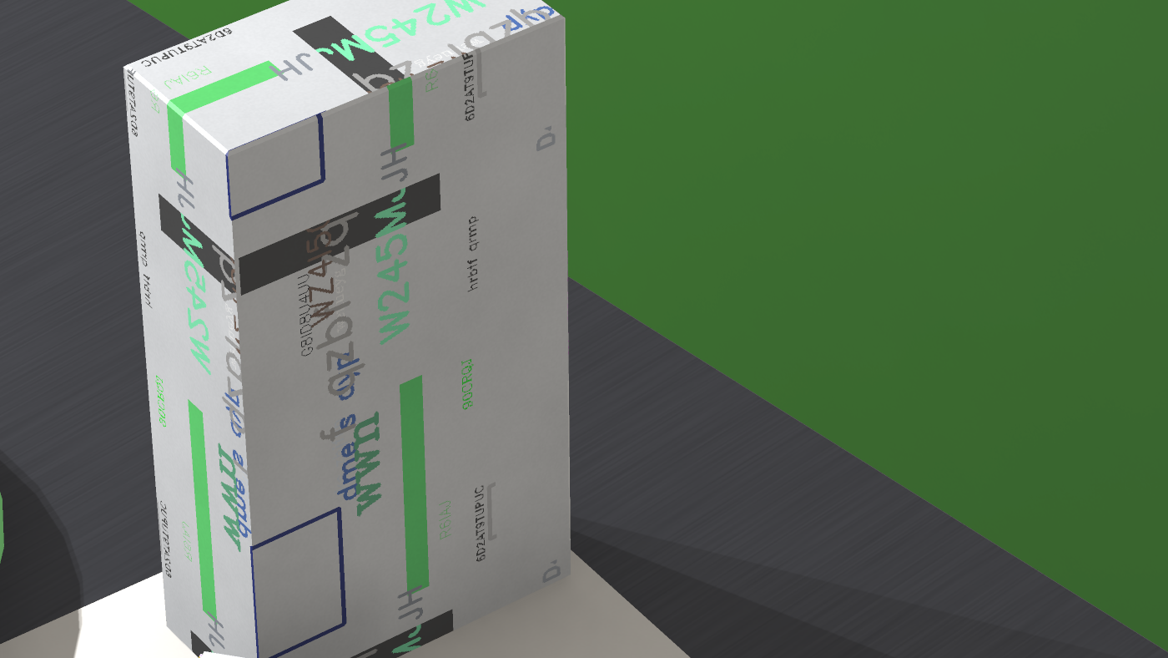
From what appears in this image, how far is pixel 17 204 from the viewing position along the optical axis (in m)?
1.344

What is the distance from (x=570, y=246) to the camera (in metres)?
1.500

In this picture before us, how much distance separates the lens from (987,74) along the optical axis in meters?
1.314

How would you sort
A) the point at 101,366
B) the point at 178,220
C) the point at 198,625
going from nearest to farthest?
the point at 178,220 < the point at 198,625 < the point at 101,366

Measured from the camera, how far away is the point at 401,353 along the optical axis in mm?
1135

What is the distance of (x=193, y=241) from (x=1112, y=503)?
0.355 metres

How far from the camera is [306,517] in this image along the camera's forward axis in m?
1.144

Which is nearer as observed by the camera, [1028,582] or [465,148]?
[465,148]

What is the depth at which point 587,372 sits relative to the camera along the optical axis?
4.206 ft

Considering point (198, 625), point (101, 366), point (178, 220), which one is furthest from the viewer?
point (101, 366)

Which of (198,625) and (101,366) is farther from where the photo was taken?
(101,366)

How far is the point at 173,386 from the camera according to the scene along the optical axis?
1.141m

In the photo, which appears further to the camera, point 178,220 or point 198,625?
point 198,625

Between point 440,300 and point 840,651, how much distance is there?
143 millimetres

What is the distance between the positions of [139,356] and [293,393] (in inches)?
6.95

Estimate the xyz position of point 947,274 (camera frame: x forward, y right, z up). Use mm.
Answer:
(1365, 103, 15)

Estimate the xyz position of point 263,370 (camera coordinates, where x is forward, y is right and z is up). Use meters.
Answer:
(1.109, -0.074, -0.010)

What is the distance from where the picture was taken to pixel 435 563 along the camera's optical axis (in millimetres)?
1180

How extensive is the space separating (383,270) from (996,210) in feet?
0.895

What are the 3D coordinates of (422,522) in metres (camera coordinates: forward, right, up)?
(1.170, -0.039, -0.047)

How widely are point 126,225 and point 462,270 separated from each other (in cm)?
22.5

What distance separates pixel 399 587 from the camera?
3.860ft

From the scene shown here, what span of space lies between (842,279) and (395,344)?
296 mm
